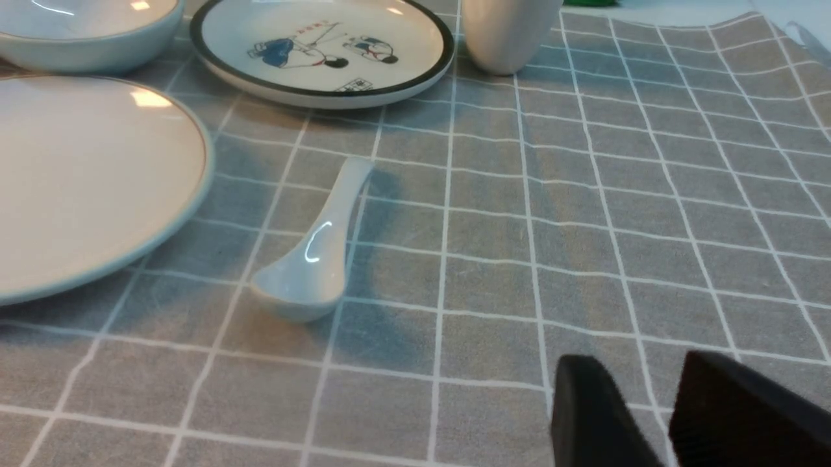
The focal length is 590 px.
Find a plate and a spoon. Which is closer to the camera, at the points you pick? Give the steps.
Plate: at (319, 54), depth ≈ 43.2 cm
Spoon: at (298, 286), depth ≈ 25.8 cm
Comparison: 25.8 < 43.2
Closer: spoon
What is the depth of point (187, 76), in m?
0.401
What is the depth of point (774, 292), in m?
0.317
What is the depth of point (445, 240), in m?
0.317
